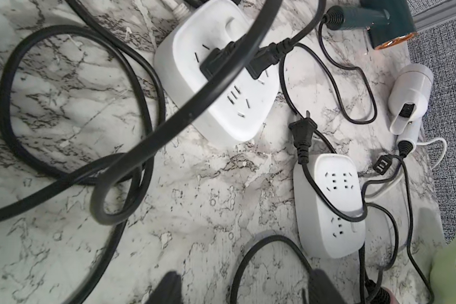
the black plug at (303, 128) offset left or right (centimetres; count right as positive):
6
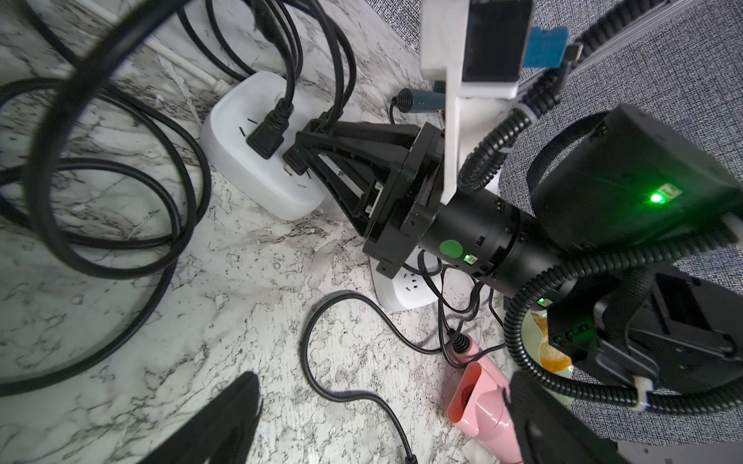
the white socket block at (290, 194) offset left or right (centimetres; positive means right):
-7
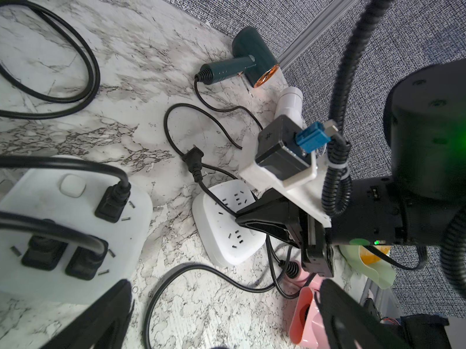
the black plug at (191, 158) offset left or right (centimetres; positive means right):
-4
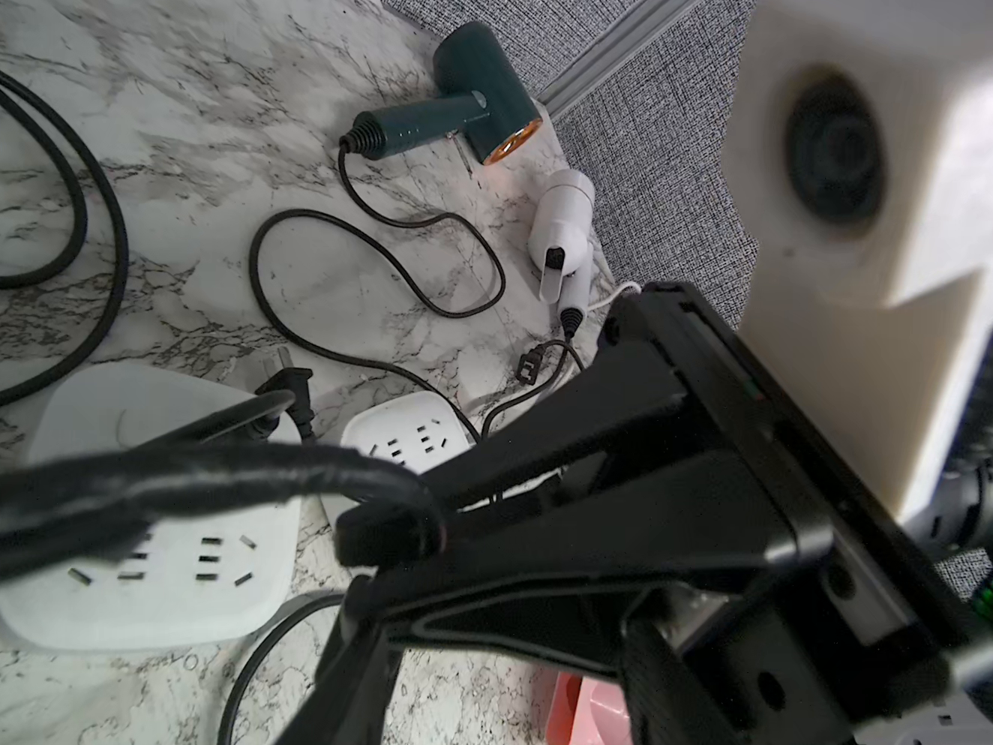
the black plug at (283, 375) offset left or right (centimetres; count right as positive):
-10
